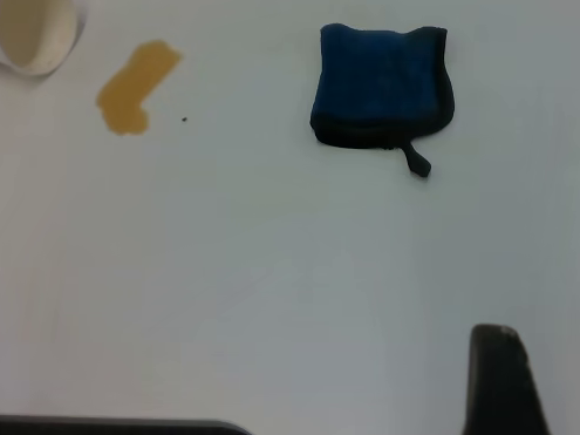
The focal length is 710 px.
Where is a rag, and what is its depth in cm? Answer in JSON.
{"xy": [380, 86], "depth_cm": 59.2}
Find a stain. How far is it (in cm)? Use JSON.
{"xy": [136, 88], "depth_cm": 61.6}
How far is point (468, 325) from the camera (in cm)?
48.6
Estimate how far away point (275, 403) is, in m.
0.463
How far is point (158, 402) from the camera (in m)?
0.467
